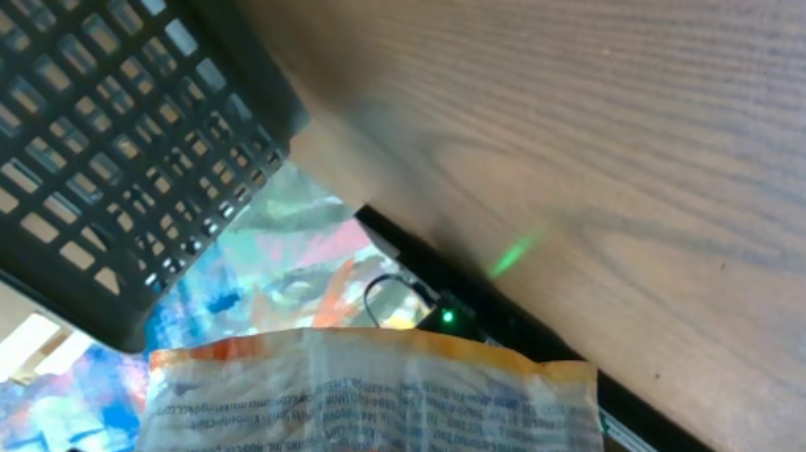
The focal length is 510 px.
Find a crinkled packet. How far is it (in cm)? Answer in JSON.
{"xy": [359, 440], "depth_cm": 7.2}
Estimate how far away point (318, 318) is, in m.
1.130
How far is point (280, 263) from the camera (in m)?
1.027
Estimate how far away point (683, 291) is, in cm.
19.6
